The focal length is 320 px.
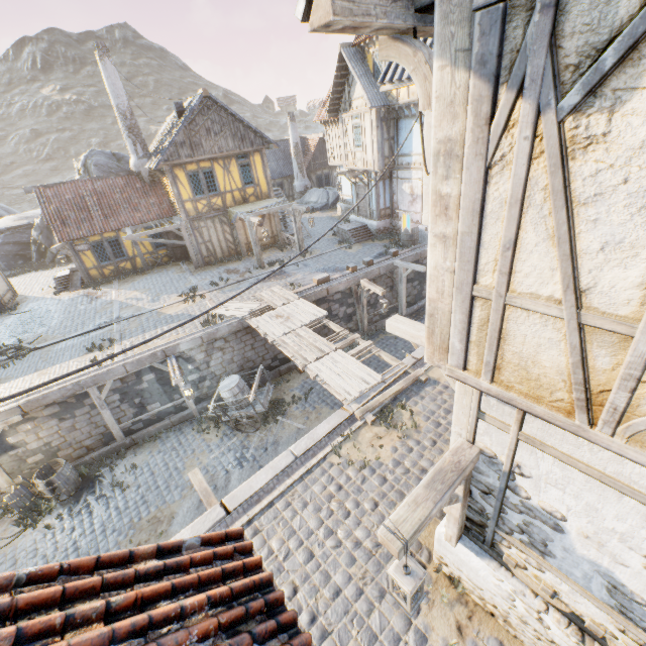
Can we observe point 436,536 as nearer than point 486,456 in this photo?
No

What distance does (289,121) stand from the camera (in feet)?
96.8

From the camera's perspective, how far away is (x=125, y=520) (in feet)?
33.6

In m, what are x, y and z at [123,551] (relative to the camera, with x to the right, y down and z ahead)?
(-1.55, 1.77, 2.51)

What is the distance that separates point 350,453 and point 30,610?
6.08 m

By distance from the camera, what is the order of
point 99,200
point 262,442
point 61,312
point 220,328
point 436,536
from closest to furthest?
point 436,536
point 262,442
point 220,328
point 61,312
point 99,200

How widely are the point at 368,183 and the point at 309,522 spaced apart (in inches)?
737

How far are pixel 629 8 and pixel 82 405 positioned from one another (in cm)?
1518

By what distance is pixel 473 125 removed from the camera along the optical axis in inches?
87.7

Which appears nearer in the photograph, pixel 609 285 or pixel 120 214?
pixel 609 285

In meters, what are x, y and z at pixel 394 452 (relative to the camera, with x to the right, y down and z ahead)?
(1.60, 2.91, 7.26)

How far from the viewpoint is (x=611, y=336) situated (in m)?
2.18

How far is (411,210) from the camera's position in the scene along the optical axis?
61.9ft

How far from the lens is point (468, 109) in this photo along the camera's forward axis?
2209 millimetres

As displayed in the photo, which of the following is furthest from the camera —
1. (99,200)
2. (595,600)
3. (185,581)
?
(99,200)

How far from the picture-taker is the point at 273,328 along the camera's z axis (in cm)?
1222

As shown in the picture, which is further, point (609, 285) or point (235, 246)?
point (235, 246)

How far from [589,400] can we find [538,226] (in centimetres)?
139

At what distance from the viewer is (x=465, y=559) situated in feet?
15.2

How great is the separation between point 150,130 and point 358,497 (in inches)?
3656

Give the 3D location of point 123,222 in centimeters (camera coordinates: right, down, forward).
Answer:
(-1227, -618, 1988)

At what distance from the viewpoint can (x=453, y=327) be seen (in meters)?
3.09

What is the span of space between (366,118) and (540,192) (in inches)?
739
